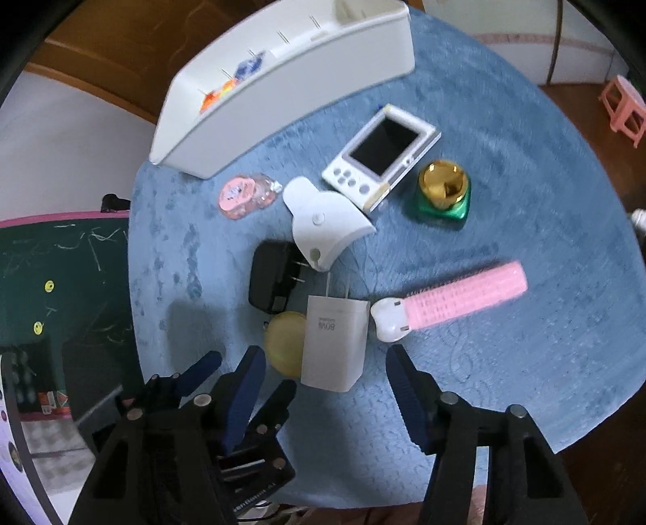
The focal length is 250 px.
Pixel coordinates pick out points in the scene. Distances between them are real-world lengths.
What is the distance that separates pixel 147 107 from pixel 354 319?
150.4 centimetres

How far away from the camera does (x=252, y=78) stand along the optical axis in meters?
0.148

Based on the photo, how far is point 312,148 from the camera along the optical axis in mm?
209

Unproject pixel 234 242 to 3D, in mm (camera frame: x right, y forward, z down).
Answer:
(-93, 236, -43)

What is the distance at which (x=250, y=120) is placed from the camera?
0.198m

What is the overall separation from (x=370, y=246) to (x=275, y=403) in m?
0.128

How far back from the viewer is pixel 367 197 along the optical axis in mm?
163

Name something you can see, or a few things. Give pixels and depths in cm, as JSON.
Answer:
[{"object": "white charger", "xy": [335, 343], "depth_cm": 13.2}]

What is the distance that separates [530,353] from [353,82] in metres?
0.272

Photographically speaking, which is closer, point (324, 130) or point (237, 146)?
point (324, 130)

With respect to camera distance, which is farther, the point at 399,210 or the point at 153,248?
the point at 153,248

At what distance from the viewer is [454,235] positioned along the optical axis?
154mm

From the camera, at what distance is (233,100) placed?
0.164m

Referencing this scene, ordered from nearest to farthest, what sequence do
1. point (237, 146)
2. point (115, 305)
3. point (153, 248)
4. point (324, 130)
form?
1. point (324, 130)
2. point (237, 146)
3. point (153, 248)
4. point (115, 305)

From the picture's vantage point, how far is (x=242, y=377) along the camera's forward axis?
0.284 ft

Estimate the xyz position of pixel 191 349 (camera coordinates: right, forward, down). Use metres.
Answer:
(-0.158, 0.254, 0.074)

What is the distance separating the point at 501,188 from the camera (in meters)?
0.140

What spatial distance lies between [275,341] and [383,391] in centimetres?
8.9
